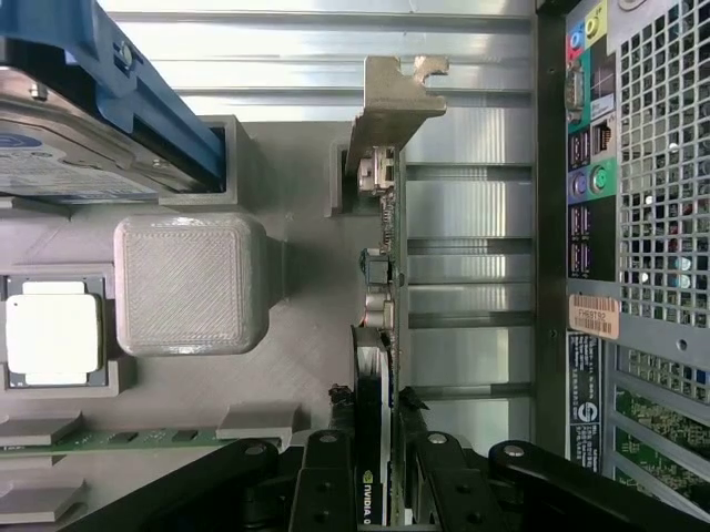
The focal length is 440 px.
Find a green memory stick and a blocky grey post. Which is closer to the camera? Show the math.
Green memory stick: pixel (111, 441), depth ≈ 20.8 cm
Blocky grey post: pixel (191, 284), depth ≈ 8.5 cm
Compare the depths: 8.5 < 20.8
Answer: blocky grey post
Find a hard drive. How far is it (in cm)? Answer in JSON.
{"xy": [67, 154], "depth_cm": 12.3}
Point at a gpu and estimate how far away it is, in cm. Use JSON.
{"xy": [377, 321], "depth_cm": 15.4}
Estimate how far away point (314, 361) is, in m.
0.230
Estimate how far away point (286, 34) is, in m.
0.230
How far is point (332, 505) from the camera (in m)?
0.077
